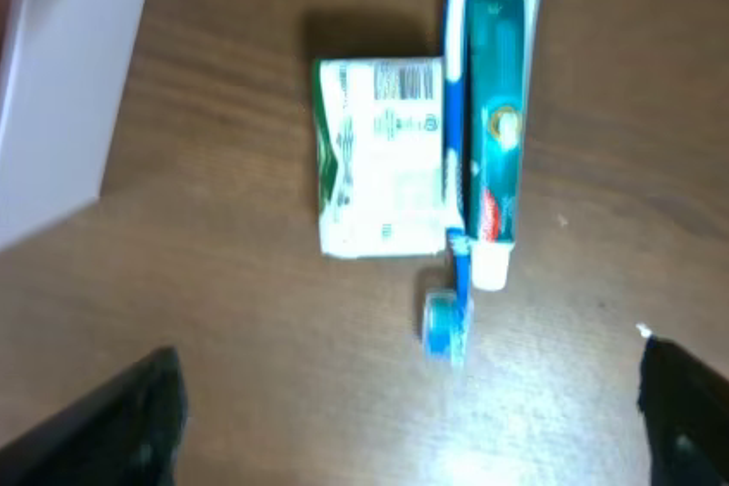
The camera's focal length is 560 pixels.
Would a person facing the camera need to reach to their left to get the box at pixel [2, 178]? Answer: no
Sorting detections by x descending, would the box at pixel [2, 178] come after or before an object sitting exactly at the image centre? Answer: after
